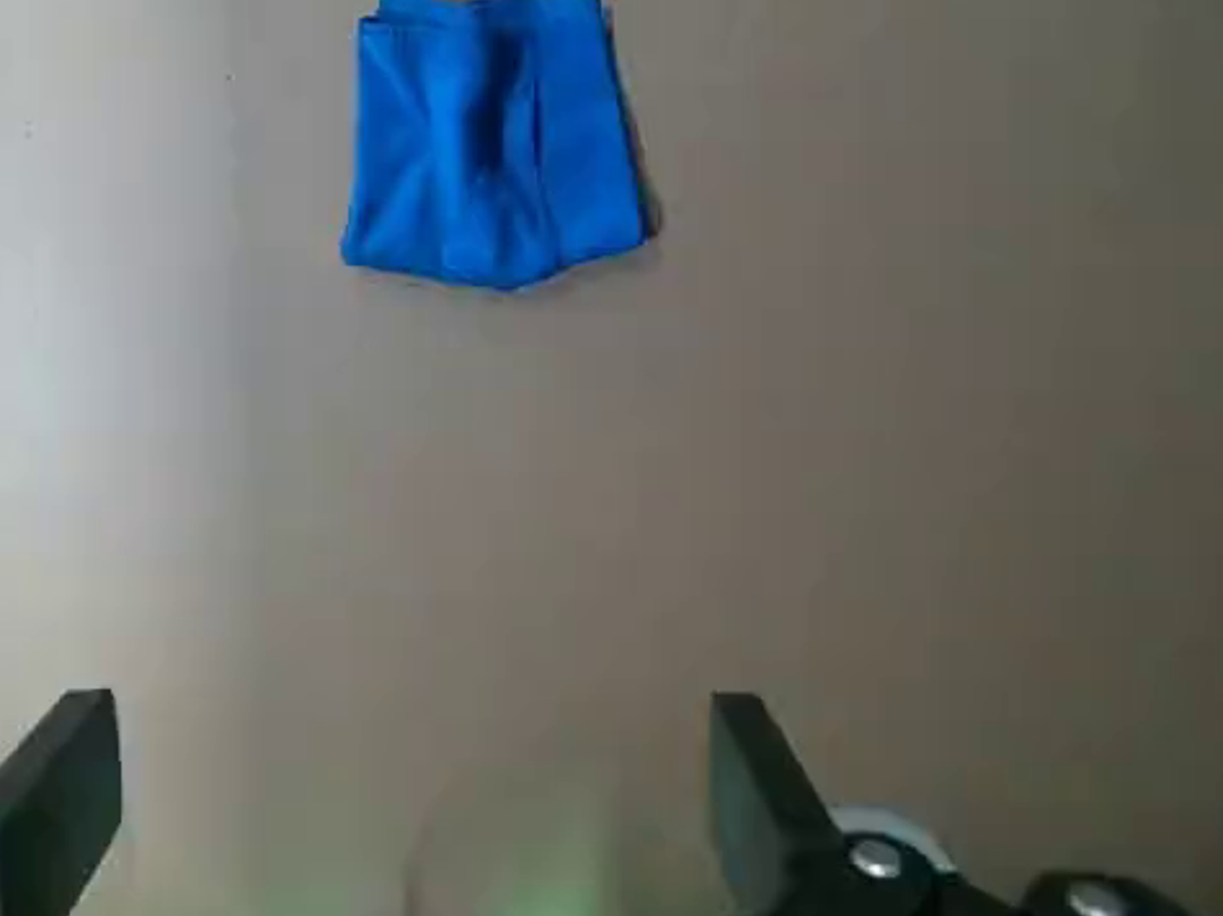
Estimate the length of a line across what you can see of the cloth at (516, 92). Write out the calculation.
True size ≈ 13.6 cm
Edge pixels: (359, 117), (614, 78)
Size in pixels = √((614 − 359)² + (117 − 78)²) = 258 px
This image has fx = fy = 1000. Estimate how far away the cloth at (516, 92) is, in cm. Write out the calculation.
Depth = focal length × true size / size in pixels = 1000 × 13.6 / 258 = 52.7 cm
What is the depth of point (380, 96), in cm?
52.2
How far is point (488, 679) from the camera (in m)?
0.624
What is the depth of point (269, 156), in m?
0.544
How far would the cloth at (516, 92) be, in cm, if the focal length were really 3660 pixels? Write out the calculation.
Depth = focal length × true size / size in pixels = 3660 × 13.6 / 258 = 192.9 cm
